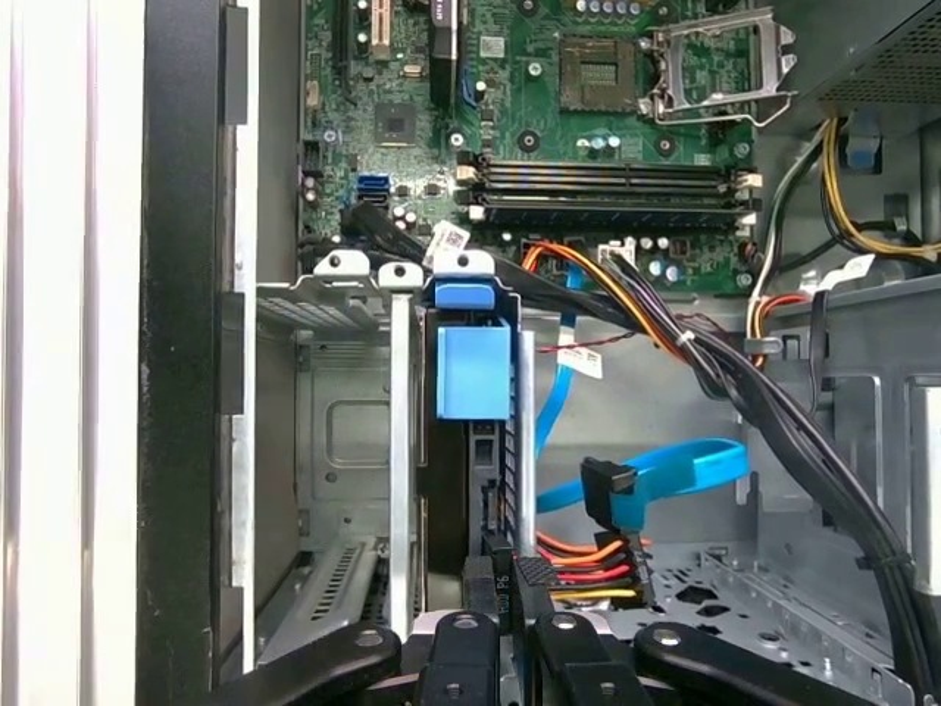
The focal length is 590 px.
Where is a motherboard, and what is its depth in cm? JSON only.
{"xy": [491, 118], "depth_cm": 31.0}
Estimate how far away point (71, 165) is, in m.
0.314
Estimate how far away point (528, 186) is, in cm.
30.3
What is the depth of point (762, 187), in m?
0.328
